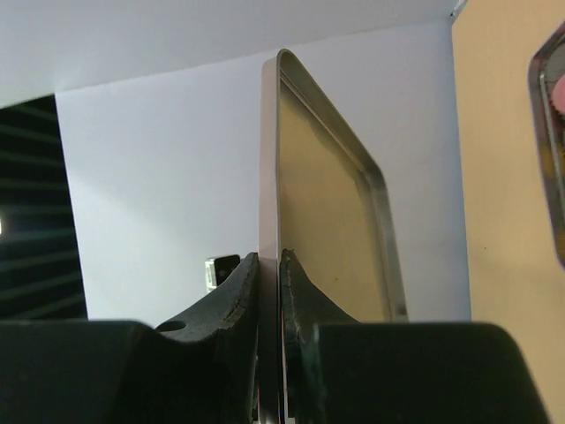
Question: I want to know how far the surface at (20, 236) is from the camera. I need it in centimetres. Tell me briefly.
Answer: The surface at (20, 236) appears at a camera distance of 217.1 centimetres.

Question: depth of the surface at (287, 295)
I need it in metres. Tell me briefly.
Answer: Seen from the camera, the surface at (287, 295) lies at a depth of 0.096 metres.

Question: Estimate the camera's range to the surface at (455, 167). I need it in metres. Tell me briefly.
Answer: Measured from the camera, the surface at (455, 167) is 0.690 metres away.

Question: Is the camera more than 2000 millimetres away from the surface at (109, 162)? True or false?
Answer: False

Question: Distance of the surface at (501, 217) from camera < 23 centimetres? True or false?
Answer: False

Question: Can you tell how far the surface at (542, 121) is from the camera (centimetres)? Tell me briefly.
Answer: From where the picture was taken, the surface at (542, 121) is about 31.2 centimetres away.

